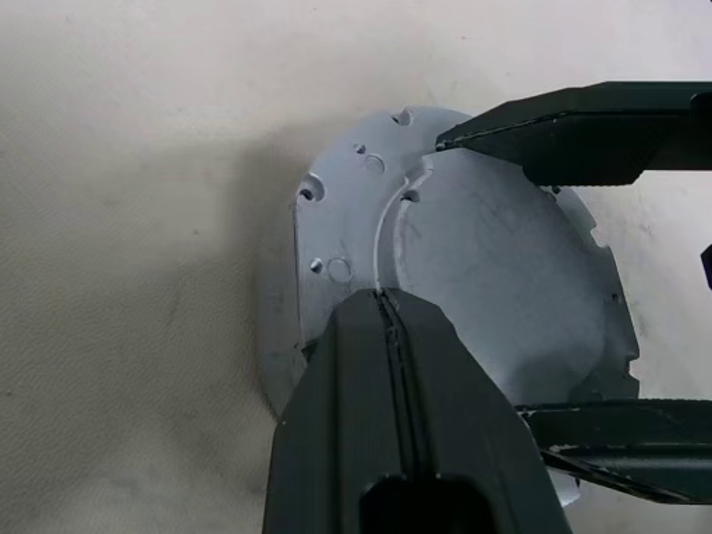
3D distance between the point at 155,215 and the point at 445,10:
6.9 inches
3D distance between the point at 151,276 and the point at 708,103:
5.3 inches
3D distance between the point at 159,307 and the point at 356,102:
4.0 inches
